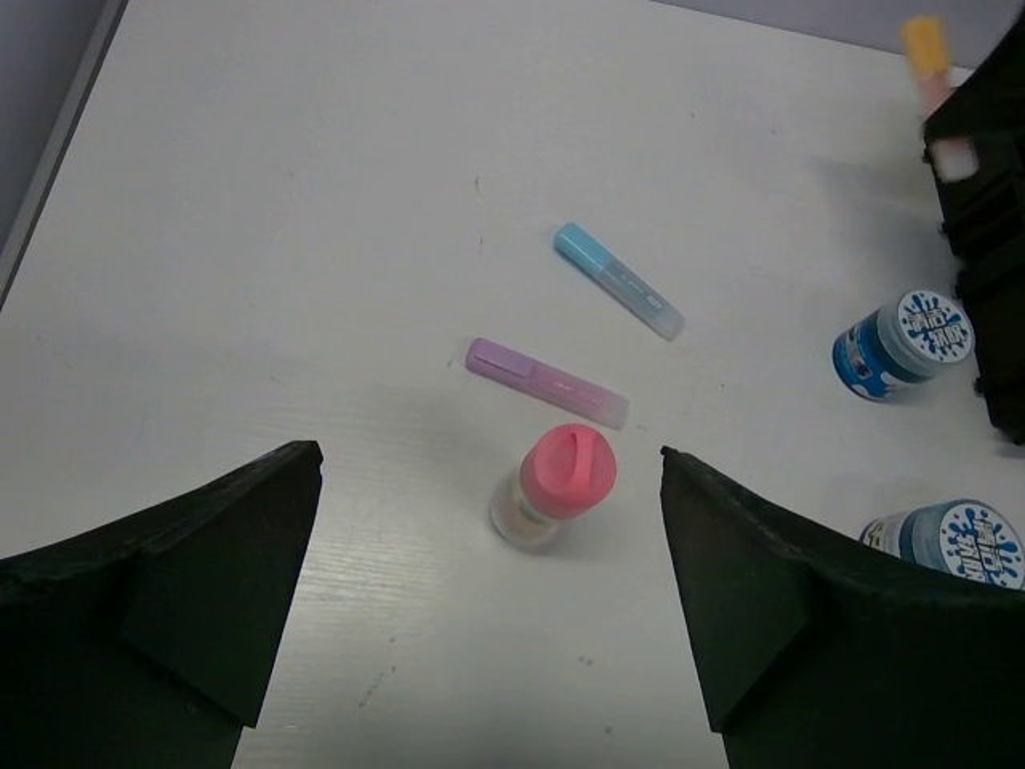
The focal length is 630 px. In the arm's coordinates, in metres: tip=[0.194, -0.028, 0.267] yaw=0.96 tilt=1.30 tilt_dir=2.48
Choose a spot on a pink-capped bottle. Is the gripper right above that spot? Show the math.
Pink-capped bottle: pixel (551, 481)
Going straight down, the gripper lands at: (419, 584)
Gap right in the picture: about 0.051 m
Gap up in the picture: about 0.034 m
Picture right, in the arm's axes = (cos(yaw), sin(yaw)) = (cos(0.96), sin(0.96)) = (0.574, 0.819)
Picture up, in the arm's axes = (-sin(yaw), cos(yaw)) = (-0.819, 0.574)
Move = gap right * picture right + gap up * picture up = 0.051 * (0.574, 0.819) + 0.034 * (-0.819, 0.574) = (0.001, 0.061) m
Goal = tip + move = (0.194, -0.028) + (0.001, 0.061) = (0.195, 0.033) m
Length of the move = sqrt(0.001^2 + 0.061^2) = 0.061 m
Lined up (within 0.02 m)? 0.061 >= 0.02, so no
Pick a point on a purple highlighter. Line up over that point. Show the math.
Purple highlighter: pixel (546, 383)
Going straight down, the gripper lands at: (419, 584)
Gap right in the picture: about 0.077 m
Gap up in the picture: about 0.134 m
Picture right, in the arm's axes = (cos(yaw), sin(yaw)) = (cos(0.96), sin(0.96)) = (0.574, 0.819)
Picture up, in the arm's axes = (-sin(yaw), cos(yaw)) = (-0.819, 0.574)
Move = gap right * picture right + gap up * picture up = 0.077 * (0.574, 0.819) + 0.134 * (-0.819, 0.574) = (-0.066, 0.140) m
Goal = tip + move = (0.194, -0.028) + (-0.066, 0.140) = (0.128, 0.112) m
Length of the move = sqrt((-0.066)^2 + 0.140^2) = 0.155 m
Lined up already (within 0.02 m)? 0.155 >= 0.02, so no
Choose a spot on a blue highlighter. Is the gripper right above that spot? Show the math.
Blue highlighter: pixel (620, 282)
Going straight down, the gripper lands at: (419, 584)
Gap right in the picture: about 0.135 m
Gap up in the picture: about 0.221 m
Picture right, in the arm's axes = (cos(yaw), sin(yaw)) = (cos(0.96), sin(0.96)) = (0.574, 0.819)
Picture up, in the arm's axes = (-sin(yaw), cos(yaw)) = (-0.819, 0.574)
Move = gap right * picture right + gap up * picture up = 0.135 * (0.574, 0.819) + 0.221 * (-0.819, 0.574) = (-0.104, 0.237) m
Goal = tip + move = (0.194, -0.028) + (-0.104, 0.237) = (0.090, 0.209) m
Length of the move = sqrt((-0.104)^2 + 0.237^2) = 0.259 m
Lined up (within 0.02 m)? 0.259 >= 0.02, so no
